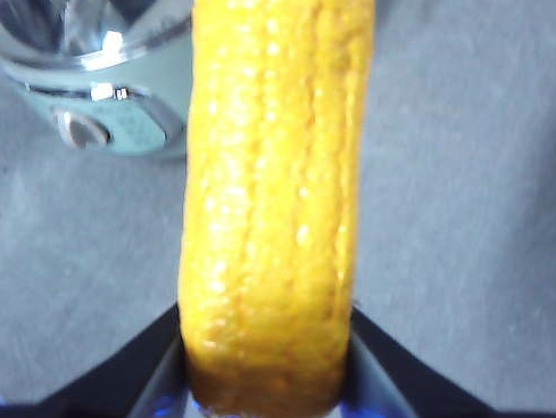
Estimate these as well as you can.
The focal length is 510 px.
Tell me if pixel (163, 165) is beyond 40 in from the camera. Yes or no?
No
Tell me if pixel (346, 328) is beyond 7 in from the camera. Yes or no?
No
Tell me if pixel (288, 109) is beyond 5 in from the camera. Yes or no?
No
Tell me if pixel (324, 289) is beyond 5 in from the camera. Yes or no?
No
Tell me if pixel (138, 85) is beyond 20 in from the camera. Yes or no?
No
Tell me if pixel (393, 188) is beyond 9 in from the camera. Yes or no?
Yes
